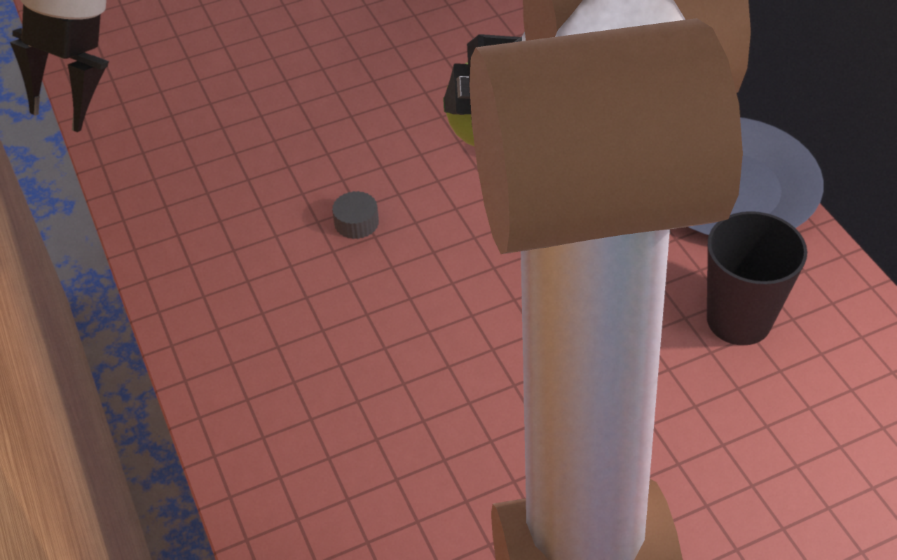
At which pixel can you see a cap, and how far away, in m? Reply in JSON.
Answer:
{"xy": [355, 215], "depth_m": 1.207}

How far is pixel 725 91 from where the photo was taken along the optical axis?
537 mm

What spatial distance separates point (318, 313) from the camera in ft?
3.79

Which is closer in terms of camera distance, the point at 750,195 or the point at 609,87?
the point at 609,87

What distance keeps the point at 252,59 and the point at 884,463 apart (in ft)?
2.69

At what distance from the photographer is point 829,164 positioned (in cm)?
164.1

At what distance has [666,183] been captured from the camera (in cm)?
54.4

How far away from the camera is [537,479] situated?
0.71 metres

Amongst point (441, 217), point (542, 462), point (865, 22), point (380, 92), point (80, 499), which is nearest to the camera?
point (542, 462)

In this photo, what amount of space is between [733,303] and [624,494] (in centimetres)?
40.7

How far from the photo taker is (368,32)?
143.3 cm

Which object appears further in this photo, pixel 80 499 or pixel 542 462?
pixel 80 499

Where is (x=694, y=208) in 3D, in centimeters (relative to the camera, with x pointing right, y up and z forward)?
(11.3, 3.3, 55.8)

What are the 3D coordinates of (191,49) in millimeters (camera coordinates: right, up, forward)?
(-302, 272, 1421)

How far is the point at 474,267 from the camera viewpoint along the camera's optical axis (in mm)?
1188

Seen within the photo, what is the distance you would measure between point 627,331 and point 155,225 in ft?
2.43

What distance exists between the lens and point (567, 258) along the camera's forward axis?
58.6 cm

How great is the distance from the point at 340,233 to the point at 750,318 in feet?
1.35
